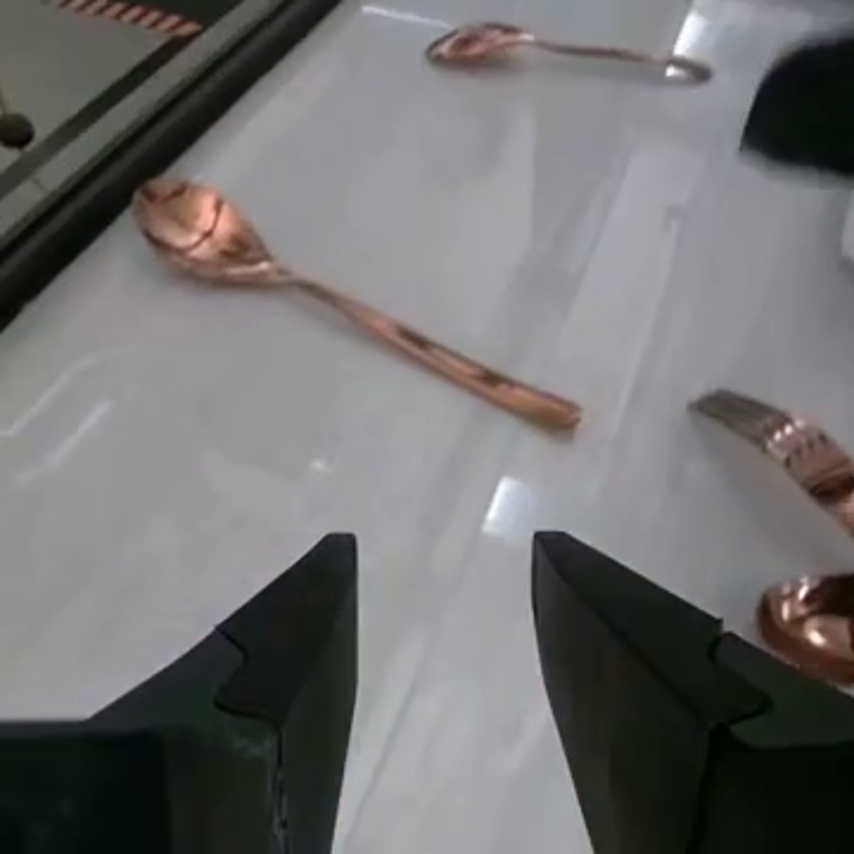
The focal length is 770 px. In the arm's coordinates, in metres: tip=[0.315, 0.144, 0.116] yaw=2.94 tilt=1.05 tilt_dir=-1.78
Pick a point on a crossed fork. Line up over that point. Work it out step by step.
Crossed fork: at (791, 447)
Where the gripper would land: (426, 807)
Offset right in the image ≈ 0.125 m
Offset up in the image ≈ 0.106 m
Image right, in the arm's axes = (cos(yaw), sin(yaw)) = (cos(2.94), sin(2.94)) = (-0.980, 0.200)
Image up, in the arm's axes = (-sin(yaw), cos(yaw)) = (-0.200, -0.980)
Move = offset right * image right + offset up * image up = 0.125 * (-0.980, 0.200) + 0.106 * (-0.200, -0.980) = (-0.144, -0.079) m
New position = tip + move = (0.315, 0.144) + (-0.144, -0.079) = (0.171, 0.065) m
Distance to move = sqrt((-0.144)^2 + (-0.079)^2) = 0.164 m
Lined up to begin with (within 0.02 m)? 0.164 >= 0.02, so no
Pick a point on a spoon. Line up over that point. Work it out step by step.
Spoon: at (333, 290)
Where the gripper would land: (426, 807)
Offset right in the image ≈ -0.034 m
Offset up in the image ≈ 0.200 m
Image right, in the arm's axes = (cos(yaw), sin(yaw)) = (cos(2.94), sin(2.94)) = (-0.980, 0.200)
Image up, in the arm's axes = (-sin(yaw), cos(yaw)) = (-0.200, -0.980)
Move = offset right * image right + offset up * image up = -0.034 * (-0.980, 0.200) + 0.200 * (-0.200, -0.980) = (-0.007, -0.203) m
New position = tip + move = (0.315, 0.144) + (-0.007, -0.203) = (0.308, -0.059) m
Distance to move = sqrt((-0.007)^2 + (-0.203)^2) = 0.203 m
Lined up to begin with (within 0.02 m)? 0.203 >= 0.02, so no
